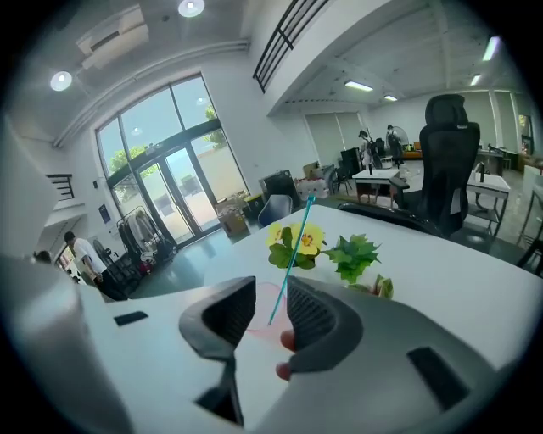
Give me the range from the camera to the point at (255,125). Use metres.

Approximately 2.79 metres.

Depth of the cup @ (265,306) from the viewer in metres?

Approximately 0.25 metres.

The point at (210,240) — depth in metres?

Approximately 2.90 metres.

Depth reading at the point at (224,107) in metres?

Approximately 2.46 metres.

Can you tell if the point at (212,137) is more than 2 metres away from the camera? Yes or no?

Yes.

For this image, determine the depth of the point at (217,125). Use metres.

Approximately 2.68 metres.

Tell me the distance from the camera to the point at (235,202). Use metres.

Approximately 2.86 metres.

